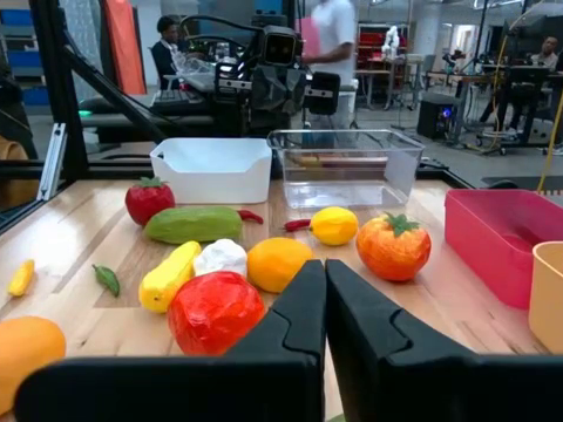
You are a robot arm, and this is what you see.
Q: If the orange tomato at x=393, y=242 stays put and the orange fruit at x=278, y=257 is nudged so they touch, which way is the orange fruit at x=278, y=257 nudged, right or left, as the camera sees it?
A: right
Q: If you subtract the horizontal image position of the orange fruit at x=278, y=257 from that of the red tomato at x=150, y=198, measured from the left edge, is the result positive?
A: no
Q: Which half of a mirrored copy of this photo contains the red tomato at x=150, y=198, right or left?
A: right
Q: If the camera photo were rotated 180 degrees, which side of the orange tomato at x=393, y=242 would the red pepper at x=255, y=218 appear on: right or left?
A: right
